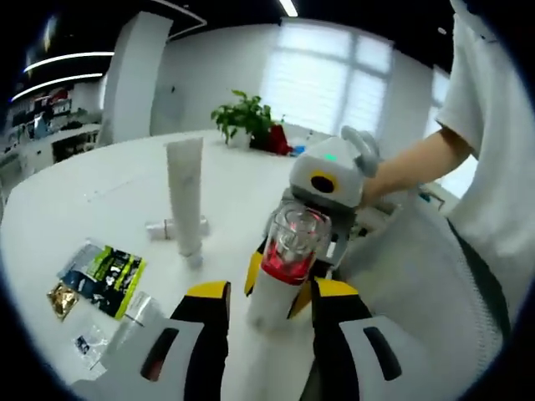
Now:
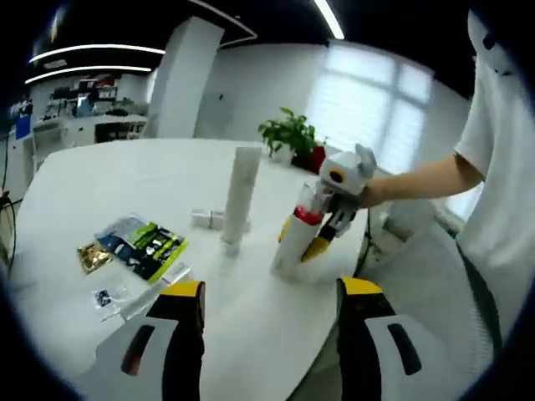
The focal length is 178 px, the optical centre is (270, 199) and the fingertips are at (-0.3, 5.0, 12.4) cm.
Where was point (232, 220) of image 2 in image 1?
[183, 231]
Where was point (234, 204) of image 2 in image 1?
[180, 210]
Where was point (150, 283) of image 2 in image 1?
[118, 319]
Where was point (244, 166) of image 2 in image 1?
[183, 165]
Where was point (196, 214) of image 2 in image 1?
[150, 226]
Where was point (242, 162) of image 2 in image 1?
[178, 162]
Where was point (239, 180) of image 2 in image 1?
[179, 182]
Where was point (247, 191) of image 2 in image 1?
[194, 191]
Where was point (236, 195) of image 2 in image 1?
[179, 199]
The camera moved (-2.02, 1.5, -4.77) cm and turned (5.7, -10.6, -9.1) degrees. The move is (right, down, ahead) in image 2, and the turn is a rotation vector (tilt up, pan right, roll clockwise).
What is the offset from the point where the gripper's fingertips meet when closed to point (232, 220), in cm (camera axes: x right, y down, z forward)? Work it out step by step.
In image 1: (183, 231)
Lens distortion: too large to triangulate
Depth by eye: about 26.9 cm
Right of the camera: about -5.9 cm
Down from the camera: about 3.3 cm
From the fingertips = (right, down, depth) - fingertips = (-5.9, 3.3, 26.9) - (-0.3, 5.0, 12.4) = (-5.6, -1.7, 14.5) cm
If I closed now, would that point be between the fingertips? no
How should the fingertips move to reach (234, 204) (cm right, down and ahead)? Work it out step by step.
In image 1: (180, 210)
Lens distortion: too large to triangulate
Depth by eye: about 25.5 cm
Right of the camera: about -5.3 cm
Down from the camera: about 0.6 cm
From the fingertips = (right, down, depth) - fingertips = (-5.3, 0.6, 25.5) - (-0.3, 5.0, 12.4) = (-5.0, -4.4, 13.1) cm
If I closed now, would that point be between the fingertips? no
